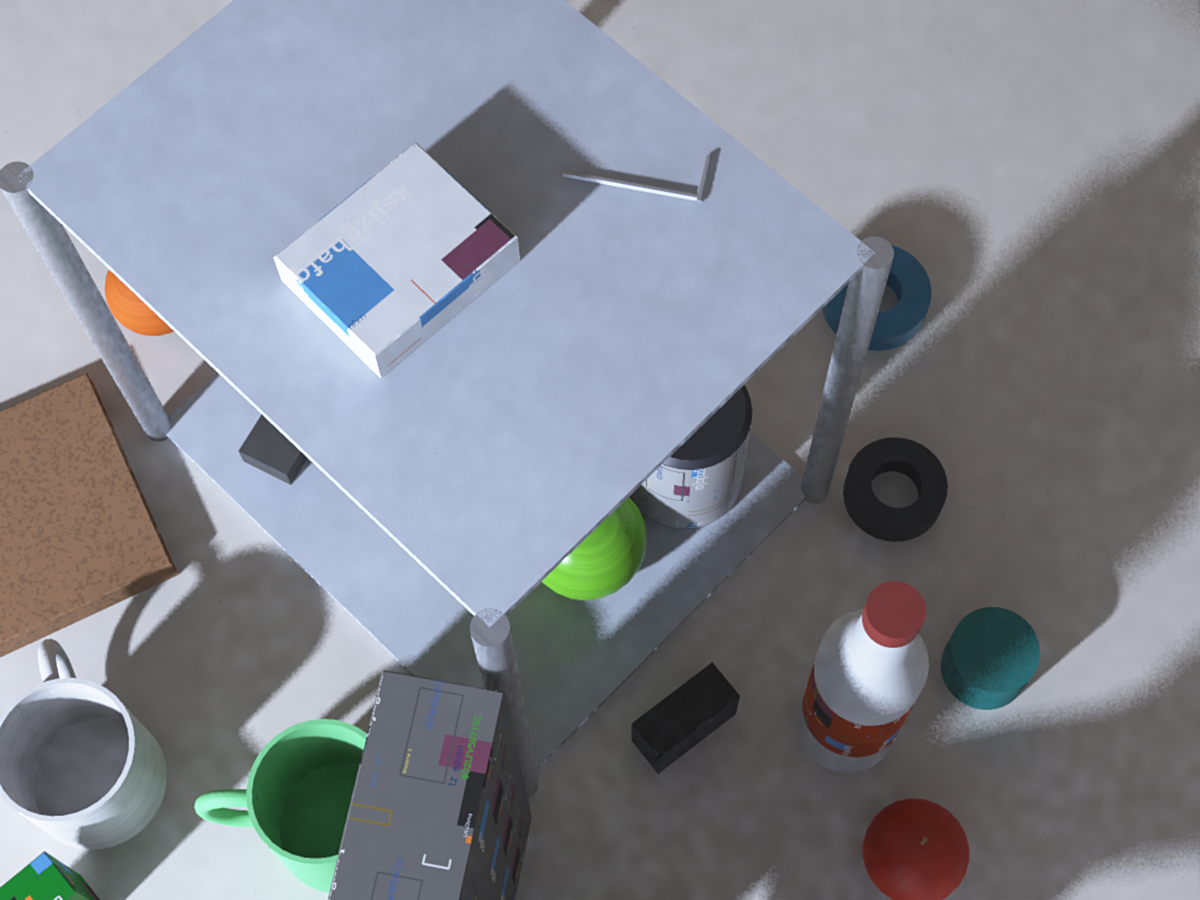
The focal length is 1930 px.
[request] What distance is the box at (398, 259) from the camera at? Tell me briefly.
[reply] About 90.9 cm.
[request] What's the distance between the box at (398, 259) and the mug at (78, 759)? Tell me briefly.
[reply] Roughly 43.9 cm in a straight line.
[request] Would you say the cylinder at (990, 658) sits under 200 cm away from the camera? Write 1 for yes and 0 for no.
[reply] 1
